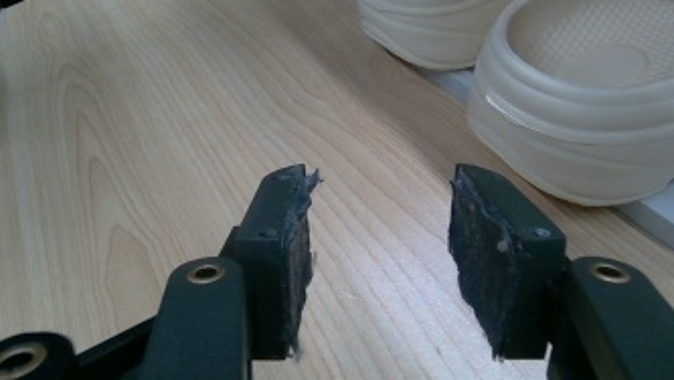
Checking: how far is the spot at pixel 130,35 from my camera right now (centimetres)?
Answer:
Around 33.6 cm.
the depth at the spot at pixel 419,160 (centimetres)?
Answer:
The spot at pixel 419,160 sits about 21.6 cm away.
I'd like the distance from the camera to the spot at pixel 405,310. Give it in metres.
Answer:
Maybe 0.174 m.
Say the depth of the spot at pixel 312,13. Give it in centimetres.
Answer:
It's about 30.8 cm away.
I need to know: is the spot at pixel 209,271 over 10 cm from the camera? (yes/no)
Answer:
no
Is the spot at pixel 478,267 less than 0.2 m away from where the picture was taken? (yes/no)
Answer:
yes
